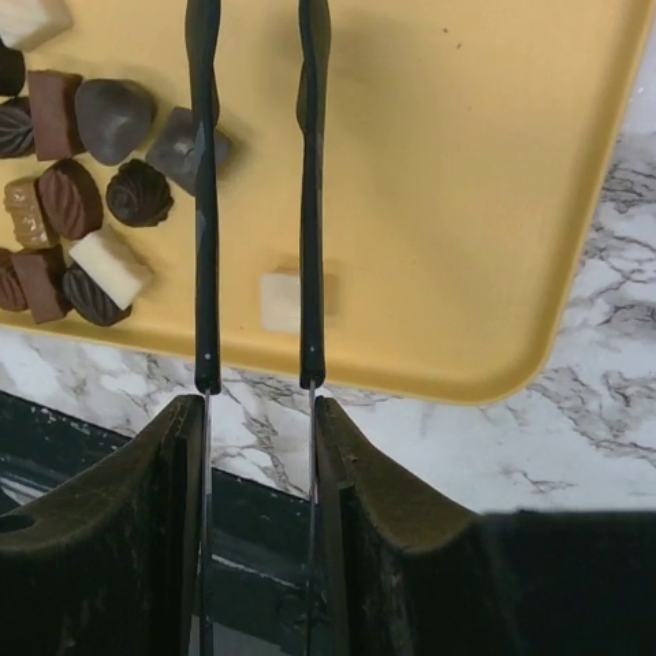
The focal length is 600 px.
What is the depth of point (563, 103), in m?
0.216
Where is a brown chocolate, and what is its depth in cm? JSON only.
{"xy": [53, 85], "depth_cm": 23.6}
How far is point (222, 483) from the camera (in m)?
0.337
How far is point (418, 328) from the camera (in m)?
0.267
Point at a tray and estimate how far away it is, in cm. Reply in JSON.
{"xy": [480, 85], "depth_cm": 21.9}
